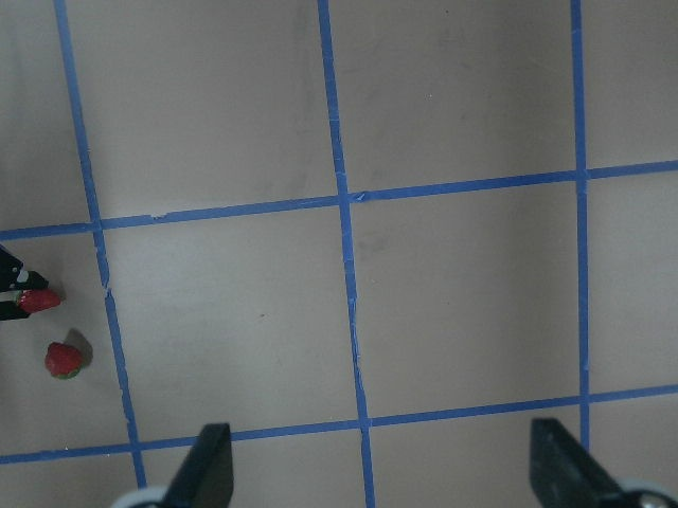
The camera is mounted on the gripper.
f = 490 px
Checking alignment with the strawberry at x=65, y=359: does the arm go left or right?
(A) left
(B) right
(A)
Depth reading at the strawberry at x=65, y=359?
(A) 47.8 cm
(B) 33.3 cm
(C) 68.6 cm
(A)
